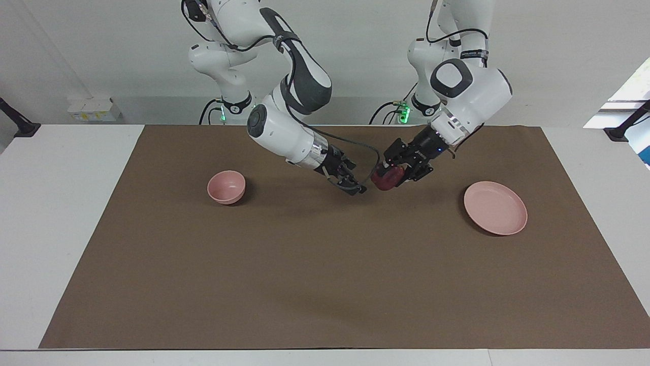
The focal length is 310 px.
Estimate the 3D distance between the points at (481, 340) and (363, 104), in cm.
148.6
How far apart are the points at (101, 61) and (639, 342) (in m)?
2.458
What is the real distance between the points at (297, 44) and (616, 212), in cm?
115.0
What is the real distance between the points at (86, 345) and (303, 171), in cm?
75.6
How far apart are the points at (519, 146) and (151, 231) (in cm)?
132.4
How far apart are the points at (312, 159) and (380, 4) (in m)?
1.156
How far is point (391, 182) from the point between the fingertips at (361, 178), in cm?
8.8
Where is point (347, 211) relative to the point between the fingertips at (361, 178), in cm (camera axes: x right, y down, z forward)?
-2.6, 10.5, 16.1
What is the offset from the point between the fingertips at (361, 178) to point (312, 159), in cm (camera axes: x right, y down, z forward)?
-12.7, -4.2, -14.6
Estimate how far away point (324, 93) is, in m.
0.660
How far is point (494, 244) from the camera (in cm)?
94.7
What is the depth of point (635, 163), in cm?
116.1
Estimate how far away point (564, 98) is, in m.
1.954
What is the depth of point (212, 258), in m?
0.909
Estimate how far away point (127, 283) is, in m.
0.863
